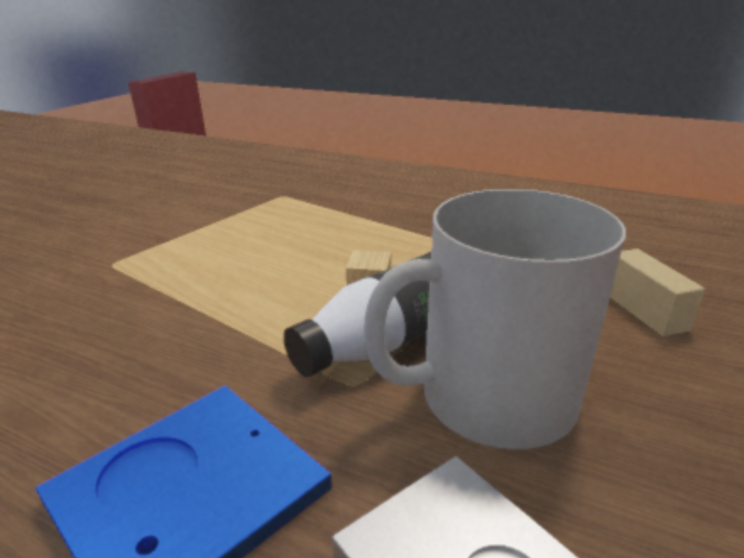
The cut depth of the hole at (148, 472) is 0.3 cm.
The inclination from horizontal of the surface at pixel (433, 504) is 0 deg.
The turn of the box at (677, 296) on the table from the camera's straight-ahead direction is 17 deg.
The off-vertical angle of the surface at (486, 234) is 0 deg.
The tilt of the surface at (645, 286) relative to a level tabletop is 89 deg.
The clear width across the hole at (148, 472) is 4.4 cm.
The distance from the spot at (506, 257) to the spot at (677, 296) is 17.7 cm.
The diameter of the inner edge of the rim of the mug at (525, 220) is 8.2 cm.
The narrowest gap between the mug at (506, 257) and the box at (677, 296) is 8.4 cm.
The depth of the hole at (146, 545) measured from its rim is 0.7 cm.
